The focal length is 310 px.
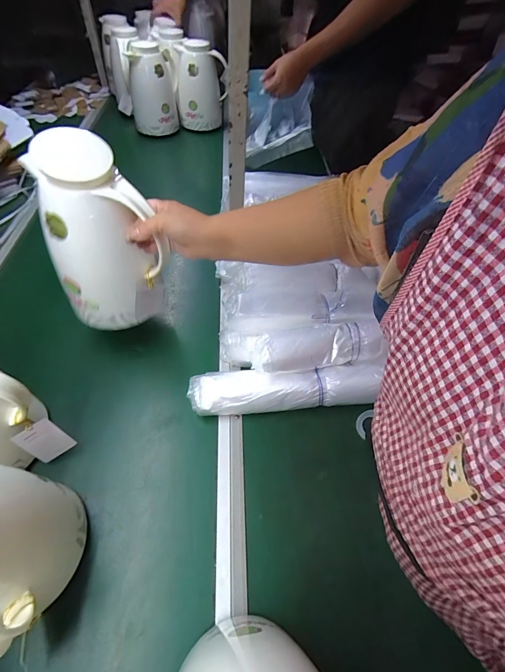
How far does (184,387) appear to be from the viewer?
1.855 ft

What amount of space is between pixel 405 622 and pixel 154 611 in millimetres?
320

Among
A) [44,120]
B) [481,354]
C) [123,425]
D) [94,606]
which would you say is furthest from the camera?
[44,120]

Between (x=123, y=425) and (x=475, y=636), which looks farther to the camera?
(x=123, y=425)

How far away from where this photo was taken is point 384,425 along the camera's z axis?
0.363 metres

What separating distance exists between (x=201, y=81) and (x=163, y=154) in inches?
11.62

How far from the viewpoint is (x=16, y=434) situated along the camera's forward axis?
425 mm

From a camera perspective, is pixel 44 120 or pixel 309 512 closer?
pixel 309 512

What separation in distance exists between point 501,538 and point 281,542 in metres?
0.297

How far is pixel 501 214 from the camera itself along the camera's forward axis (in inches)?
8.06

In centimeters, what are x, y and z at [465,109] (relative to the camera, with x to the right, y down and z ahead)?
(15.5, -16.5, 22.8)

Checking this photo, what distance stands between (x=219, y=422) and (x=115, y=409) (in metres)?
0.182

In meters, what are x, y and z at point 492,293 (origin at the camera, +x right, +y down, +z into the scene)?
(0.163, -0.029, 0.211)

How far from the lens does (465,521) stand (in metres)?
0.225

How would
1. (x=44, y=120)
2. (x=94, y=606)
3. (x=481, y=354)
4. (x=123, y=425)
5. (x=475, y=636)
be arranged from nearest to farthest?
1. (x=481, y=354)
2. (x=475, y=636)
3. (x=94, y=606)
4. (x=123, y=425)
5. (x=44, y=120)

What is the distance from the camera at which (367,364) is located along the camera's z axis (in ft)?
1.830

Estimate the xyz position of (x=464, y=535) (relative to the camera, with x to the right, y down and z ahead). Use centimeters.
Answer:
(15.9, 14.9, 23.4)

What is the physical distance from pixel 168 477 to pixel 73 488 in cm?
13.7

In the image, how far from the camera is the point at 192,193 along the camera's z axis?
5.044 feet

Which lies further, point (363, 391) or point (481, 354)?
point (363, 391)

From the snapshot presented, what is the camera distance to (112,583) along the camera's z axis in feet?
1.329

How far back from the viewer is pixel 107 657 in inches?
14.39

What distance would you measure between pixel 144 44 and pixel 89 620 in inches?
59.36
